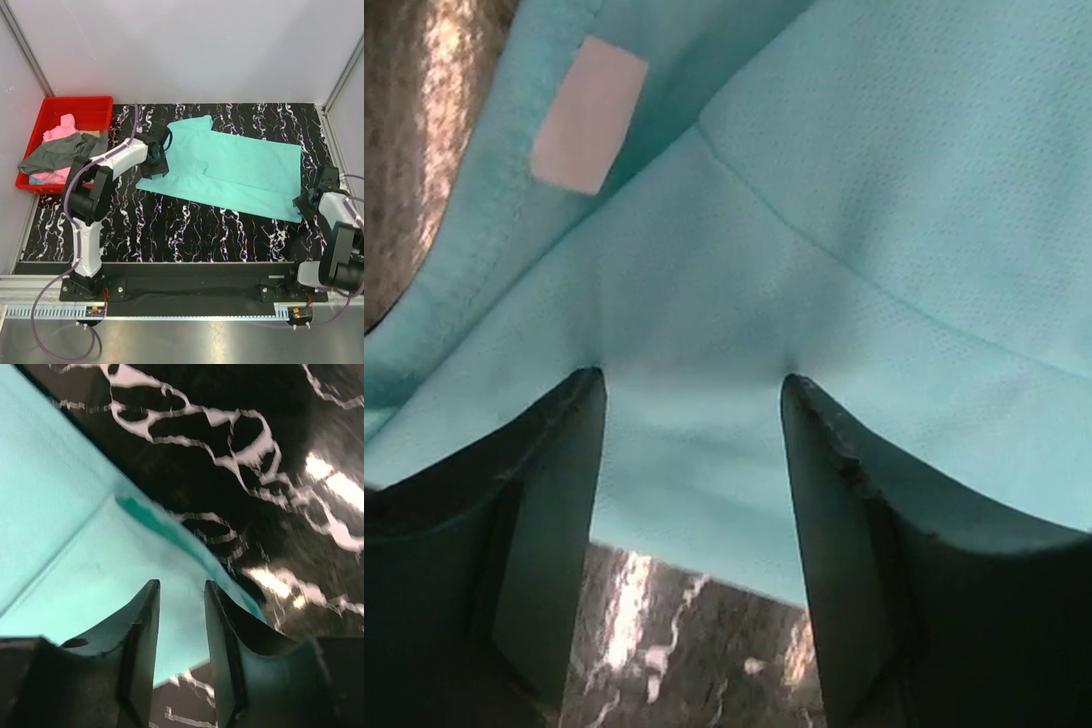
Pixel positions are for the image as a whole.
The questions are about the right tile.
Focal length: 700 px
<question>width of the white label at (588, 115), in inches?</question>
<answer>approximately 0.6 in</answer>
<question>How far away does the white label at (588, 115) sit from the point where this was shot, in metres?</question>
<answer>approximately 0.133 m</answer>
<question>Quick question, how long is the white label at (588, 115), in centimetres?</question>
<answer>approximately 2.9 cm</answer>
